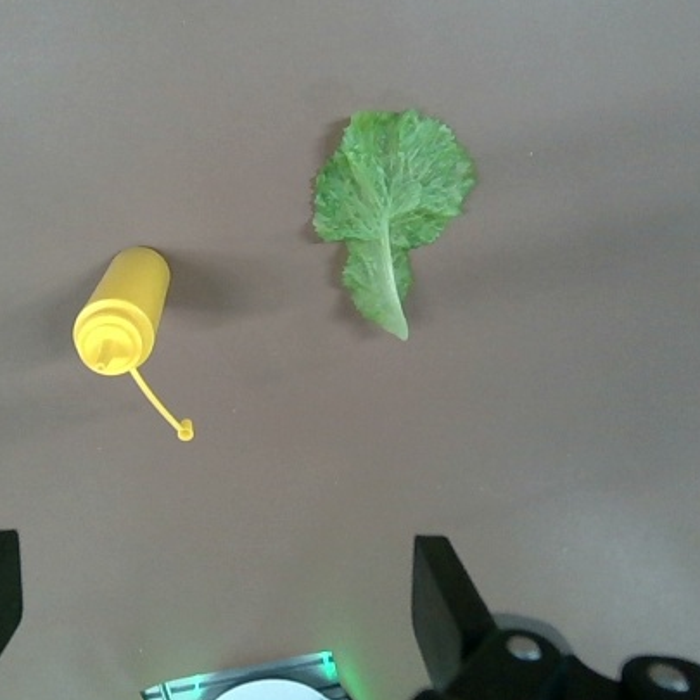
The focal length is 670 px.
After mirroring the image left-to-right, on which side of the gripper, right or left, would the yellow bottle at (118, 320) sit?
Right
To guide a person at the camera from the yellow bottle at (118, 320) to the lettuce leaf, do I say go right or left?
Right
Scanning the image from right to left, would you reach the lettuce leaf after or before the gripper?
Before
